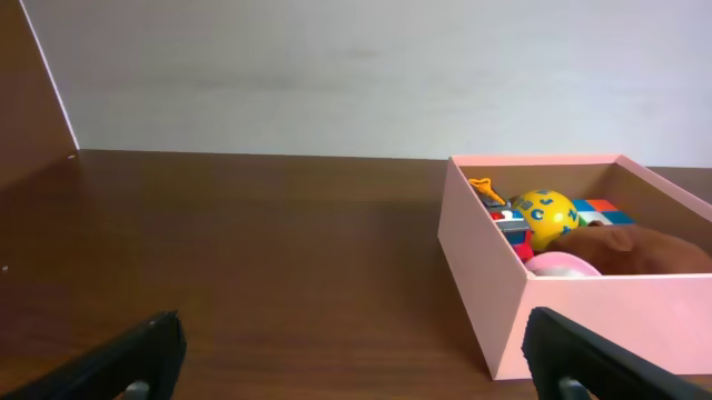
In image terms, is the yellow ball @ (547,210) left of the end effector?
No
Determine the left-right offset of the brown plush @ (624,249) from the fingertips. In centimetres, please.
21.6 to the right
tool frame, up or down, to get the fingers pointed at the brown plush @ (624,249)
down
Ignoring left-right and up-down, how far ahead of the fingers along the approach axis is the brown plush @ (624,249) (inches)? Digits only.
6.8
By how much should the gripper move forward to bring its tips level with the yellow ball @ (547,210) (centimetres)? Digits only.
24.3
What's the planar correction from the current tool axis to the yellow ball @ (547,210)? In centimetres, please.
18.7 to the right and 9.2 down
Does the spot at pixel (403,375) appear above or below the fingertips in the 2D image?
Below
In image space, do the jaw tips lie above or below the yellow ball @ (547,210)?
Below
